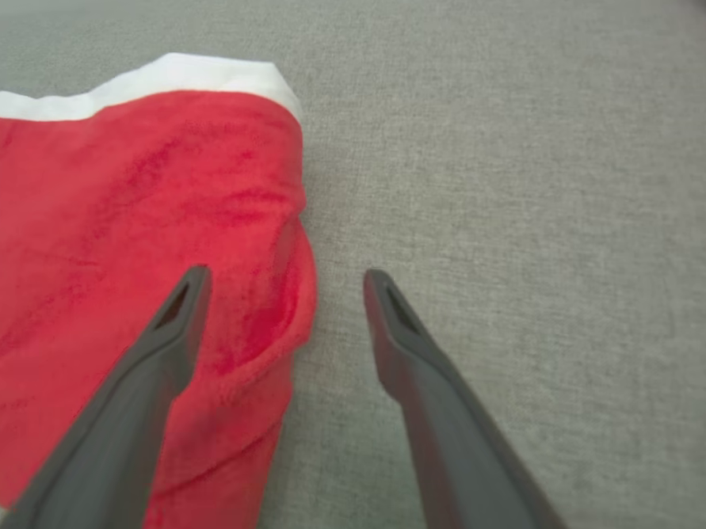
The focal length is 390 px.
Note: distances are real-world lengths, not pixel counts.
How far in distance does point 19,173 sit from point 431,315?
0.17 m

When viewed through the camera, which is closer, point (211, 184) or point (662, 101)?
point (211, 184)

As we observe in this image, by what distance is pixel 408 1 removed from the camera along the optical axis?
0.24 metres

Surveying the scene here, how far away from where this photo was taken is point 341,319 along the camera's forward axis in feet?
0.48

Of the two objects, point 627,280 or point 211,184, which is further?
point 627,280

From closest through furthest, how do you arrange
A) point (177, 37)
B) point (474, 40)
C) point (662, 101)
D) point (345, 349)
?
point (345, 349) → point (662, 101) → point (474, 40) → point (177, 37)

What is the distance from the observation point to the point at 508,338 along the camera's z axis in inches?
5.63

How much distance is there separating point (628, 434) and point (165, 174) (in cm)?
17.1

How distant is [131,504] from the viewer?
0.06 meters

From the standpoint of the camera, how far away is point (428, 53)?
20.9 centimetres

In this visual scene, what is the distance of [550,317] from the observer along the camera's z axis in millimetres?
146

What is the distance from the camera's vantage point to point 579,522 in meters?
0.12

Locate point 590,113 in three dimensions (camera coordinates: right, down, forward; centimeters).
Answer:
(10.2, -6.6, 18.3)

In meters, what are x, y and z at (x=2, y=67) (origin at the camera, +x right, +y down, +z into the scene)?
(-0.265, -0.151, 0.248)

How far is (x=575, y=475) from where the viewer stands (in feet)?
0.42

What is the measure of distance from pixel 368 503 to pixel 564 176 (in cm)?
14.3

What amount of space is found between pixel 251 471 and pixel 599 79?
0.725ft

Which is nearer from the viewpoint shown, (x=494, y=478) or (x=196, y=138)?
(x=494, y=478)

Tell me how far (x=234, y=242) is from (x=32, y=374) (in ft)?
0.27

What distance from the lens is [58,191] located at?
0.12 m

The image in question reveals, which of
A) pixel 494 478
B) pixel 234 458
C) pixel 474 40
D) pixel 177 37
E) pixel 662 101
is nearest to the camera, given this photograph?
pixel 494 478

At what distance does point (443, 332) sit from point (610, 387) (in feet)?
0.17

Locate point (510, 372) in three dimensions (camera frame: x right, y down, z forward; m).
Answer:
(0.051, 0.036, 0.139)
